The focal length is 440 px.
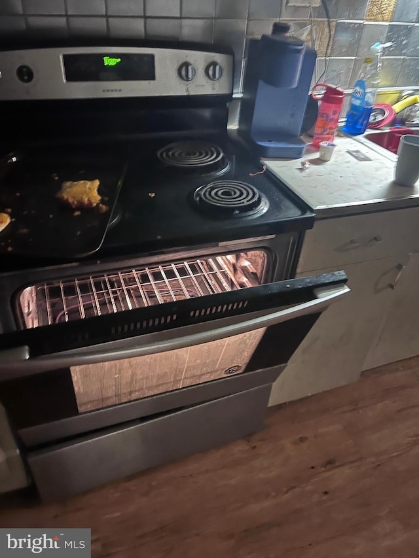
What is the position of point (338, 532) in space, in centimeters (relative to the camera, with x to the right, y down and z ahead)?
(37, 74, 129)

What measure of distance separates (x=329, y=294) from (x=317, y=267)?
0.90 ft

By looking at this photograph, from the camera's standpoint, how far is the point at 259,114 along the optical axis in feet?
4.36

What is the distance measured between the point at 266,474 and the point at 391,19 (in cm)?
158

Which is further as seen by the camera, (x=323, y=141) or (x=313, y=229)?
(x=323, y=141)

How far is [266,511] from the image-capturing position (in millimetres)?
1326

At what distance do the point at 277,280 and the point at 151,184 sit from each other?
40 cm

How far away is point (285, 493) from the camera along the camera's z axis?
1373mm

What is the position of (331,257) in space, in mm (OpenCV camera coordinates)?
(327, -58, 1188)

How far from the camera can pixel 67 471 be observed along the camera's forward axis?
3.95 feet

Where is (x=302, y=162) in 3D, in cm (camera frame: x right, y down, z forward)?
(27, -34, 130)

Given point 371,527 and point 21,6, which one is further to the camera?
point 371,527

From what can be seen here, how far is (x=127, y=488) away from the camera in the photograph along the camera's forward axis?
1.36m

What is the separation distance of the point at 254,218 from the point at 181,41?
1.99ft

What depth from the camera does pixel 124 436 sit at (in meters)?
1.22

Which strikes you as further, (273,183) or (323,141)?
(323,141)

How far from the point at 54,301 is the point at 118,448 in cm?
46

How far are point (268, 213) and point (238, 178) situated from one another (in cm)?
20

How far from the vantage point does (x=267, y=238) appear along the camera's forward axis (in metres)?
1.04

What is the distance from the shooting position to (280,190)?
1.14m

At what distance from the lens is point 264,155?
1303 mm
